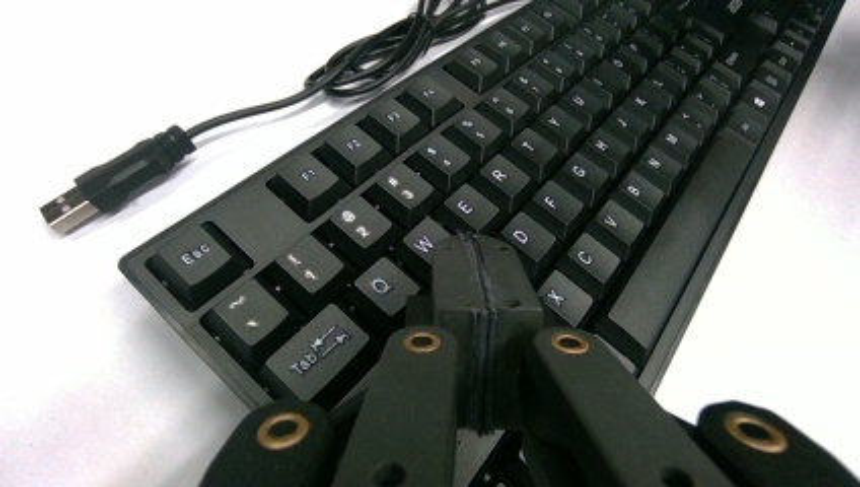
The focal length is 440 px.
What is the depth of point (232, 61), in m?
0.183
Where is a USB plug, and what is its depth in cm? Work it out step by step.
Location: (118, 179)
Opposite edges: (108, 163), (129, 198)
Size in the image = sqrt((129 - 108)^2 + (198 - 163)^2) = 41 px
Actual size ≈ 1.2 cm
Distance from the camera = focal length * actual size / size in the image = 440 * 1.2 / 41 = 12.9 cm
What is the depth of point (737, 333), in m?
0.153
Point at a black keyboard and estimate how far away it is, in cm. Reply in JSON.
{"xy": [575, 141], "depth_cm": 16.5}
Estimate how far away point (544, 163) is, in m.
0.152
